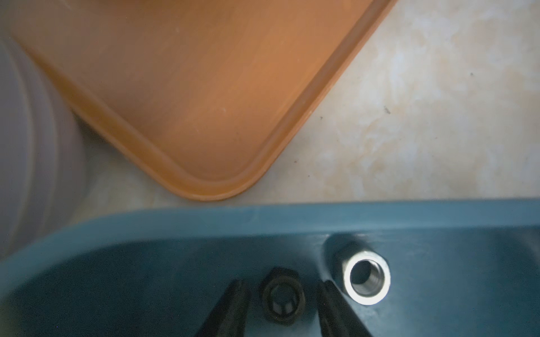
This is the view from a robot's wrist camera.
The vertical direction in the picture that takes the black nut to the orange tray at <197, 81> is up.
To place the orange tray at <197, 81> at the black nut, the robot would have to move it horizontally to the right in the image.
